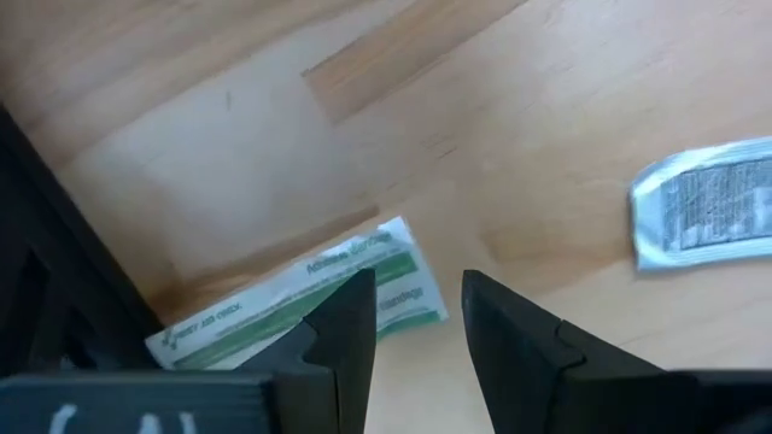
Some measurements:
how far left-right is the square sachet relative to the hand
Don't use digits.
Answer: eight centimetres right
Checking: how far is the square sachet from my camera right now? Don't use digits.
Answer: ten centimetres
